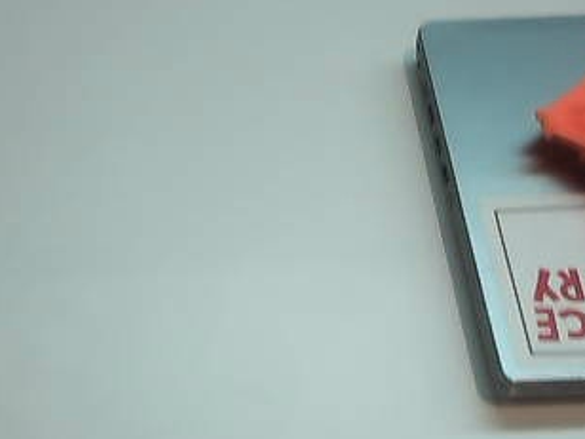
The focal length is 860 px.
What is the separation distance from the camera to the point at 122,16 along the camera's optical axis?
523 mm

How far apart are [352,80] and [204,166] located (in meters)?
0.104

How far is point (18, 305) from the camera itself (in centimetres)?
38.0

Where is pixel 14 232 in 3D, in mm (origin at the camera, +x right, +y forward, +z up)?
(-132, 408, -6)

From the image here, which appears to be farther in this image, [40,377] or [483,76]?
[483,76]

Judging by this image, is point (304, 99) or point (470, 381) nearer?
point (470, 381)

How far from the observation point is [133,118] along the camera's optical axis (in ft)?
1.520

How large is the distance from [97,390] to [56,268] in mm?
70

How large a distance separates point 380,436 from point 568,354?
0.267ft

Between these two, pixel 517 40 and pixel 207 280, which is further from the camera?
pixel 517 40

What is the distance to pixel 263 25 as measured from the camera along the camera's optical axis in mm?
519

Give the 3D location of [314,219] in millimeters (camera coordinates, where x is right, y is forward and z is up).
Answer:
(11, 416, 0)

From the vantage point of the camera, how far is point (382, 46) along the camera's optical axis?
0.506m

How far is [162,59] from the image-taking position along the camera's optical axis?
0.496 meters

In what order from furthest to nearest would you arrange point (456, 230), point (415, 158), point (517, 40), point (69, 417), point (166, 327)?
point (517, 40)
point (415, 158)
point (456, 230)
point (166, 327)
point (69, 417)

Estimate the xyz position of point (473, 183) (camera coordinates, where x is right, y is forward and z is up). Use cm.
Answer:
(8.4, 40.5, 1.7)

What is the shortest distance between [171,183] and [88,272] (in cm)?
6.7

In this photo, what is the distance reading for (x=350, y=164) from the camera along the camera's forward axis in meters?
0.442

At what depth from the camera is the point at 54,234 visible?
16.05 inches

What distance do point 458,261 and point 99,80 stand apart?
22.3 cm

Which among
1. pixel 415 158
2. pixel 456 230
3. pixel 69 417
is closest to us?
pixel 69 417

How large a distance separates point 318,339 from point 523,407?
0.089m

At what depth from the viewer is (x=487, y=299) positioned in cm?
36.0
